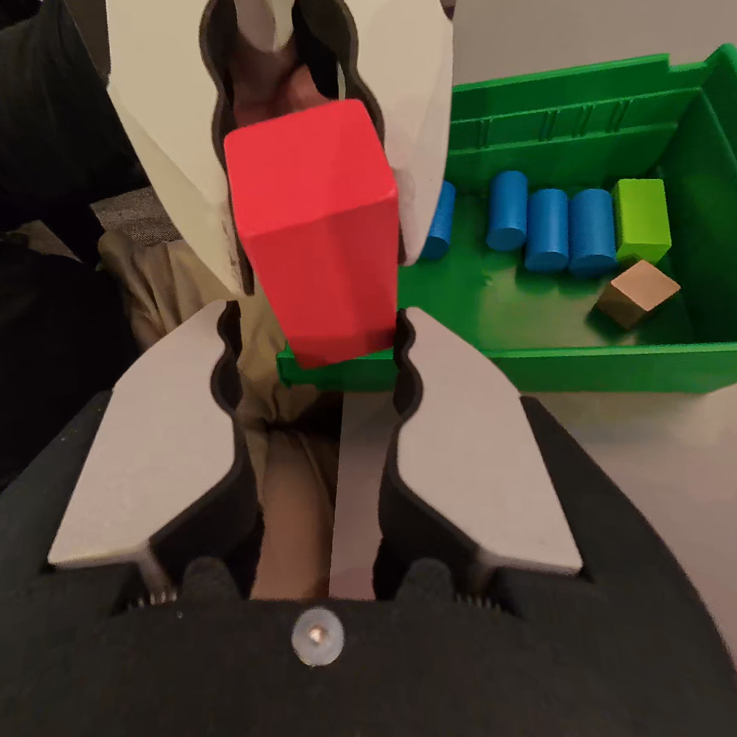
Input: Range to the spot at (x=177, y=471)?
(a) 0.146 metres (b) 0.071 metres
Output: (b)
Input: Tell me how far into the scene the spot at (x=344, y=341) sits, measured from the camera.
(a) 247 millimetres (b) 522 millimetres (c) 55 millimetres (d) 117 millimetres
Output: (d)
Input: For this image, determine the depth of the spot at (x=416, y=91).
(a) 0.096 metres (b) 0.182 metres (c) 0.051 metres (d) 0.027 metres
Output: (a)
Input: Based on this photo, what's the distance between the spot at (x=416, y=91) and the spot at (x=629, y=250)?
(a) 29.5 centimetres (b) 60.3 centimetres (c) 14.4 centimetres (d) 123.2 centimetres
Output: (a)
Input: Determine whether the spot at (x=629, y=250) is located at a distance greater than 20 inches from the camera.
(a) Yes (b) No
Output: (b)
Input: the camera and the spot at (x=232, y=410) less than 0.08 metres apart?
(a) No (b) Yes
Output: (a)
